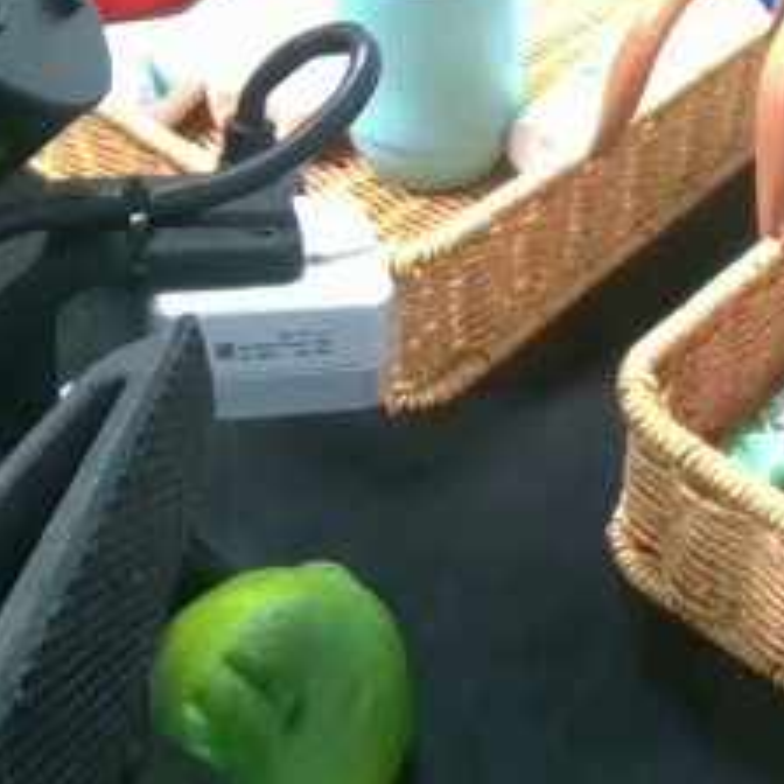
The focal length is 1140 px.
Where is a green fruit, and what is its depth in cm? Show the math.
Position in the image: (278, 673)
Opposite edges: (194, 605), (397, 766)
Apparent span = √((397 − 194)² + (766 − 605)²) = 259 px
Physical span ≈ 6.1 cm
Distance from the camera = focal length × physical span ÷ apparent span = 1140 × 6.1 ÷ 259 = 26.8 cm
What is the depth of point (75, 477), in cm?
10.1
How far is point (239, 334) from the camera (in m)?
0.20
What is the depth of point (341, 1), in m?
0.39
